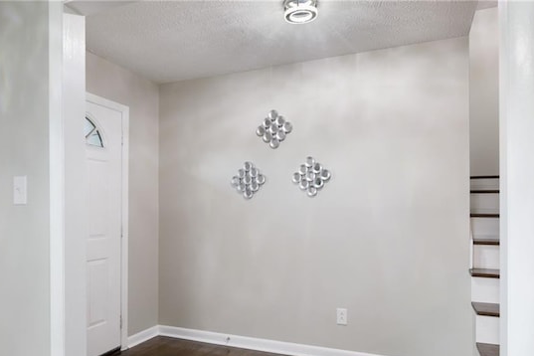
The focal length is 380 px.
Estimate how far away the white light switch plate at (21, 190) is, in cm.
166.8
